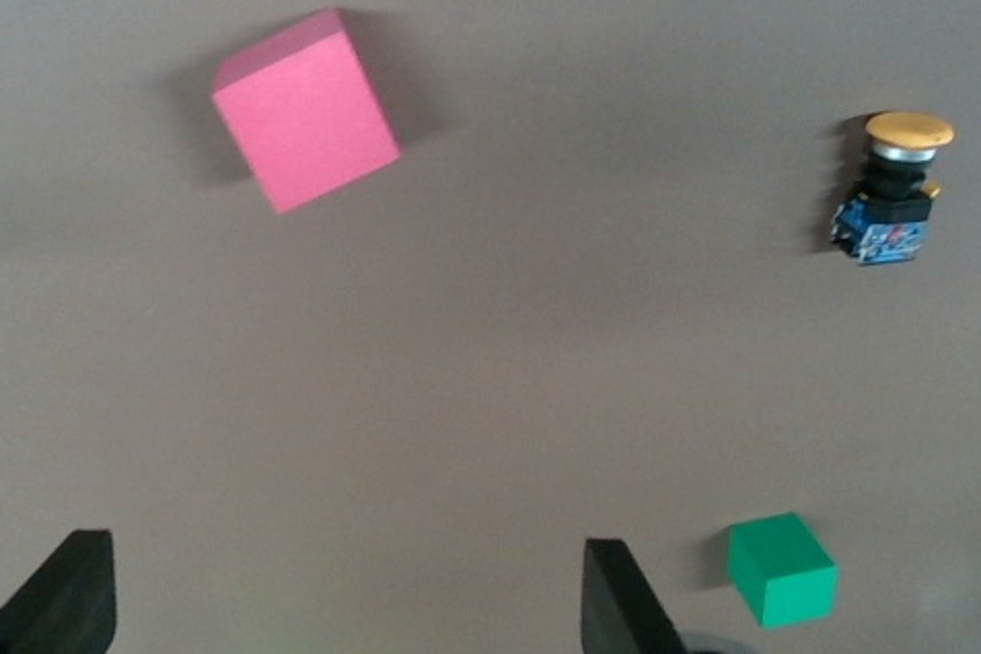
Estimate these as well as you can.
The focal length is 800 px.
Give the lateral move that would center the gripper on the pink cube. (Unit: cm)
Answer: left: 3.3
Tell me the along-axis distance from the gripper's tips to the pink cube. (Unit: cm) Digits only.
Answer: 17.3
